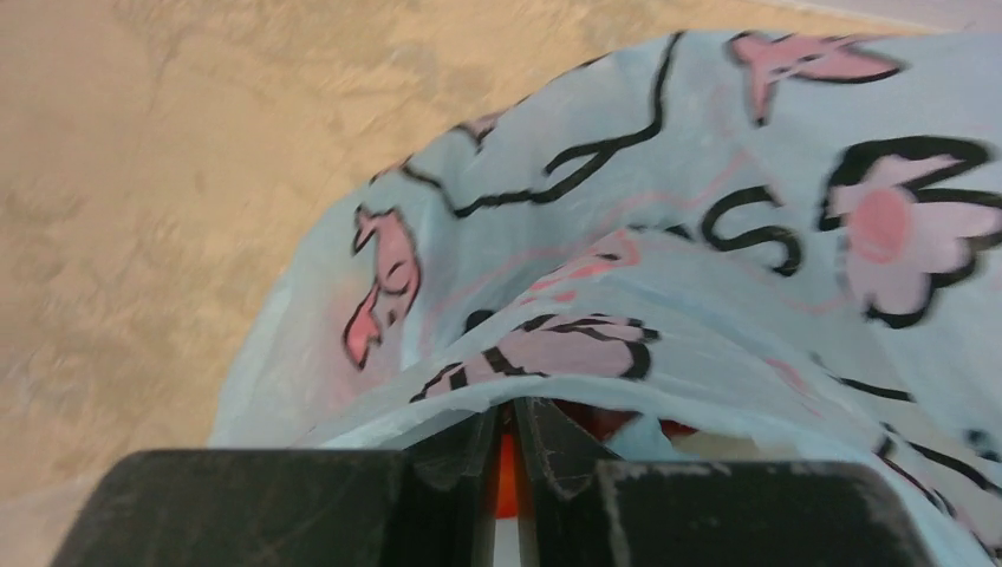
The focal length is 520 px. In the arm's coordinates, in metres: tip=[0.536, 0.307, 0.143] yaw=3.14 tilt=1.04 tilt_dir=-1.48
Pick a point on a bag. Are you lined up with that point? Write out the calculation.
Bag: pixel (513, 268)
Where the gripper would land if lowered vertically: (544, 392)
Offset right in the picture ≈ -0.006 m
Offset up in the picture ≈ 0.049 m
Picture right, in the arm's axes = (cos(yaw), sin(yaw)) = (cos(3.14), sin(3.14)) = (-1.000, 0.002)
Picture up, in the arm's axes = (-sin(yaw), cos(yaw)) = (-0.002, -1.000)
Move = offset right × picture right + offset up × picture up = -0.006 × (-1.000, 0.002) + 0.049 × (-0.002, -1.000) = (0.006, -0.049) m
New position = tip + move = (0.536, 0.307) + (0.006, -0.049) = (0.542, 0.258) m
Length of the move = √(0.006² + (-0.049)²) = 0.049 m
Lined up (within 0.02 m)? 0.049 ≥ 0.02, so no
